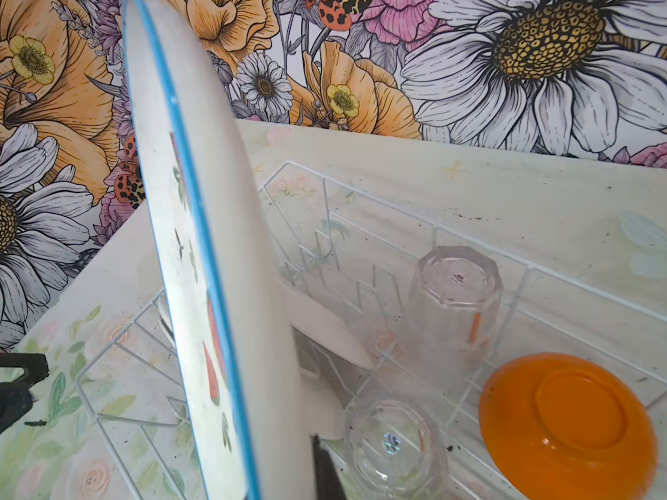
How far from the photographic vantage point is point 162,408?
0.407 meters

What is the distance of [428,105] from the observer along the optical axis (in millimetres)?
566

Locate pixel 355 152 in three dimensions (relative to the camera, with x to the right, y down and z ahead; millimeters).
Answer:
(32, -149, 607)

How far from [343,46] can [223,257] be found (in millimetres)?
577

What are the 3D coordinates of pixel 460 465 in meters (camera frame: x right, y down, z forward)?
(0.113, 0.183, 0.326)

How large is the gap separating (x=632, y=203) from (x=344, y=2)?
0.427m

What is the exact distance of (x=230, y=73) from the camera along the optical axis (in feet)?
2.305

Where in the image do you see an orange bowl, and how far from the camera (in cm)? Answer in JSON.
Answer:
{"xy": [569, 434], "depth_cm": 26.2}

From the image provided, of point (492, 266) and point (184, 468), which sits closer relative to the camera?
point (492, 266)

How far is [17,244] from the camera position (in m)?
0.537

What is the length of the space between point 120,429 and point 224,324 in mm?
465

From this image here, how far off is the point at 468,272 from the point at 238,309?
0.930ft

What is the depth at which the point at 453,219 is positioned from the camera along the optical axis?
488 mm

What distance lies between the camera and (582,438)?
0.258 meters

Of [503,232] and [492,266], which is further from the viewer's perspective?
[503,232]

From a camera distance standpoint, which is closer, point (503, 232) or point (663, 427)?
point (663, 427)

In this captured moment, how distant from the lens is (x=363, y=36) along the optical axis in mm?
532

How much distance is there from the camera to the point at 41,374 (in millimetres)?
245
